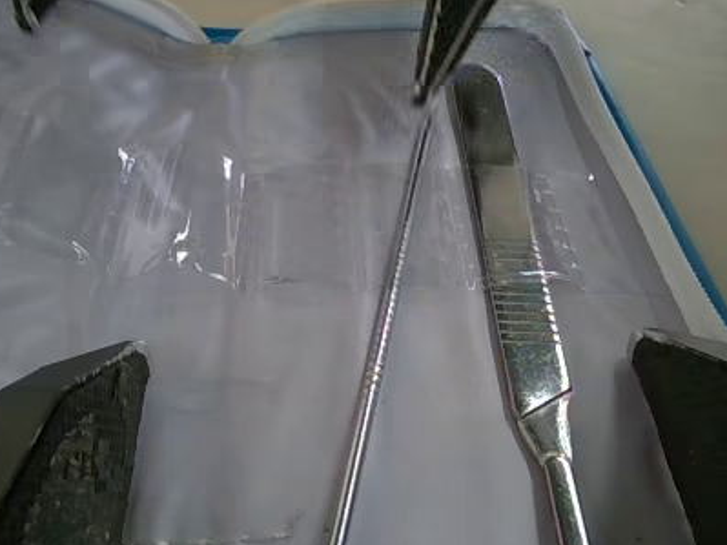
Question: I need the actual distance from the spot at [680, 520] to the spot at [239, 144], not the on-screen one. A rough figure will do. Answer in a sentence.
Answer: A straight line from the spot at [680, 520] to the spot at [239, 144] would be 4 in long.

Question: Give the depth of the spot at [376, 299] relative to the camera. A rough figure will do. Tell me briefly.
Answer: The depth of the spot at [376, 299] is 4 in.

Question: Between the spot at [201, 287] and the spot at [680, 520], which is further from where the shot was taken? Answer in a sentence.
Answer: Of the two, the spot at [680, 520] and the spot at [201, 287], the farther is the spot at [201, 287].

Question: Find the depth of the spot at [239, 144]. A rough figure will do. Answer in a sentence.
Answer: From the look of it, the spot at [239, 144] is 5 in from the camera.

